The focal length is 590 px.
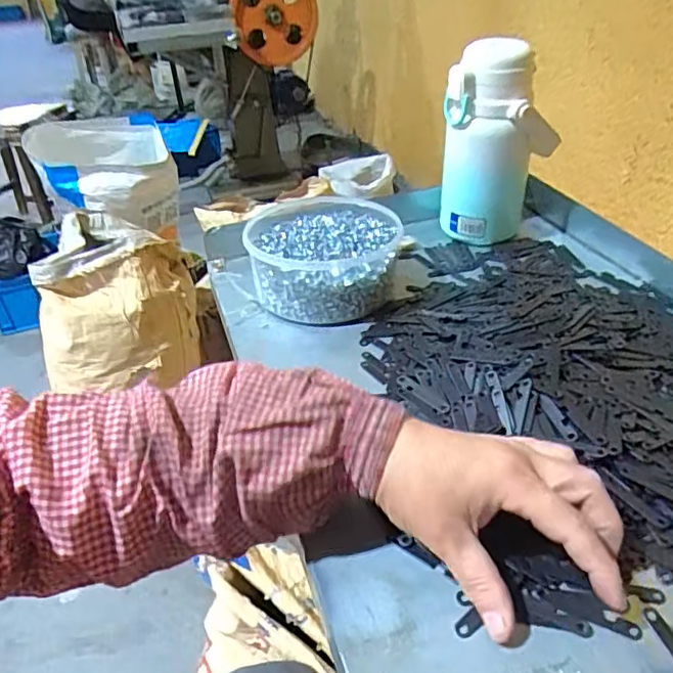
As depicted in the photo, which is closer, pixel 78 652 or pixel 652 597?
pixel 652 597

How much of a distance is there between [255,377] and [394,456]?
0.091 metres

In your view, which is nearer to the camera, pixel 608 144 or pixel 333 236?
pixel 333 236

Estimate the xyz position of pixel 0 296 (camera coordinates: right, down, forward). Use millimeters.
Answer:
(-1098, -132, 1928)

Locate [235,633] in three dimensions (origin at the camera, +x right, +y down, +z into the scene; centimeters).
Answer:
(-16.3, 48.1, 95.6)

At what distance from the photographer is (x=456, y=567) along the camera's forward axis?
30.5 centimetres

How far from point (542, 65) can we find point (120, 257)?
4.426 ft

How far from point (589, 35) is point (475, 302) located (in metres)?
1.399

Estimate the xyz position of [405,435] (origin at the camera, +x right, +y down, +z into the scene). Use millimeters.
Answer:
(37, 54, 320)

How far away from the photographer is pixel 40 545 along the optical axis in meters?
0.313

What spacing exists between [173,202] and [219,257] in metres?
1.025

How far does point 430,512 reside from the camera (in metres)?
0.309

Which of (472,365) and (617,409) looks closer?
(617,409)

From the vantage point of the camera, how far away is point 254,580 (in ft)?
3.270

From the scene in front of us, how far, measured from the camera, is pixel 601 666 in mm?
290

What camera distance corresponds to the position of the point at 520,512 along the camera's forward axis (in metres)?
0.303

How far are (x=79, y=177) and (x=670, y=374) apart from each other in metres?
1.393

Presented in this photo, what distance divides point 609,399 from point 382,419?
0.616 ft

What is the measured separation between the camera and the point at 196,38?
2.065m

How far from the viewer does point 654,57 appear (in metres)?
1.408

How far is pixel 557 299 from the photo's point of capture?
1.736 feet

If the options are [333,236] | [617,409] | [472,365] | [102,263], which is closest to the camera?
[617,409]

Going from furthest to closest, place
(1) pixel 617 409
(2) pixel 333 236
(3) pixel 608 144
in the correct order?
1. (3) pixel 608 144
2. (2) pixel 333 236
3. (1) pixel 617 409
